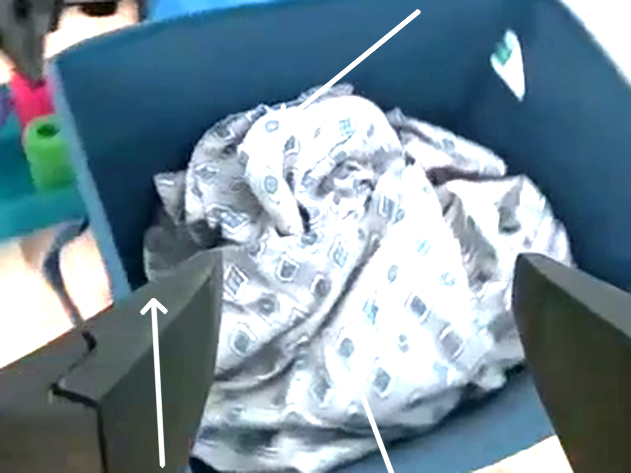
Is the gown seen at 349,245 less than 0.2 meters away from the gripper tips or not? No
